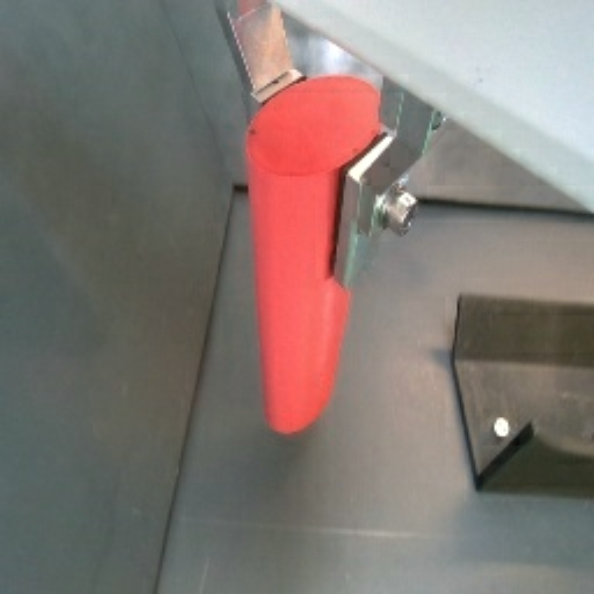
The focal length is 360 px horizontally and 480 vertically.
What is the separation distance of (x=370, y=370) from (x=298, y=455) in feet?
0.265

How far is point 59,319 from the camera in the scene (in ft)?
0.696

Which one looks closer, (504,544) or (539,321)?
(504,544)

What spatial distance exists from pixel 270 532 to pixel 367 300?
17.0 centimetres

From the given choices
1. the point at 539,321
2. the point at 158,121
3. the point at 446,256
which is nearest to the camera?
the point at 539,321

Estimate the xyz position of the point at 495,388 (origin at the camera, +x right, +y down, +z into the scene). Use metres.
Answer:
(0.162, 0.053, 0.284)

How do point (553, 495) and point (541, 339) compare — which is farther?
point (541, 339)

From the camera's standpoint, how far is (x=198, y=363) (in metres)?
0.288

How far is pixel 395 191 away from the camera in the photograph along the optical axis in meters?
0.116

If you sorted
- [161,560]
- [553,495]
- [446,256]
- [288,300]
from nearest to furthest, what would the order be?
[288,300] → [161,560] → [553,495] → [446,256]

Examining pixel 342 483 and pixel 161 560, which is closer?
pixel 161 560

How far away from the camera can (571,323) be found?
28.8cm

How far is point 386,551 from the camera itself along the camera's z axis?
0.770 ft

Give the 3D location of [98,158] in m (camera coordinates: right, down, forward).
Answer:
(-0.140, -0.077, 0.263)

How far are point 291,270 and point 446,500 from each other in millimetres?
187

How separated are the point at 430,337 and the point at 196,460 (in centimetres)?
20.6

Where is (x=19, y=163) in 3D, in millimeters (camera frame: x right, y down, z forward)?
(-163, -62, 217)

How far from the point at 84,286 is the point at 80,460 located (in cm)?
8.0

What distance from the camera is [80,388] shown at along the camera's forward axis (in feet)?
0.694

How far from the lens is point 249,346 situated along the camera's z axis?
1.004 ft

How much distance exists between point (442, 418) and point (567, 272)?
193mm

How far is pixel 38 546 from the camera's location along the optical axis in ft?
0.580

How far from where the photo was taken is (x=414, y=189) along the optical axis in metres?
0.387
